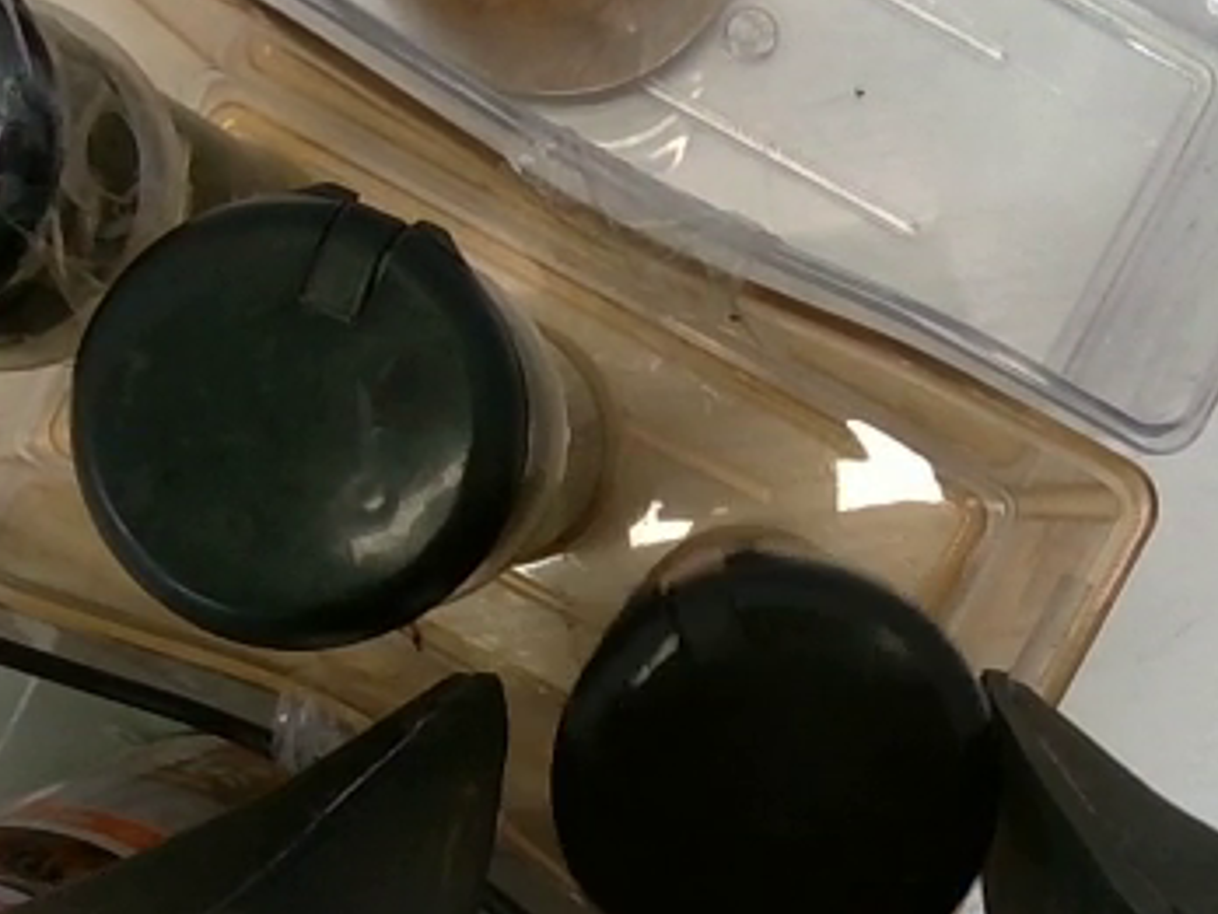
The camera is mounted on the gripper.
With the gripper opened to 20 millimetres, will the black cap near <295, 372> fit between the fingers?
No
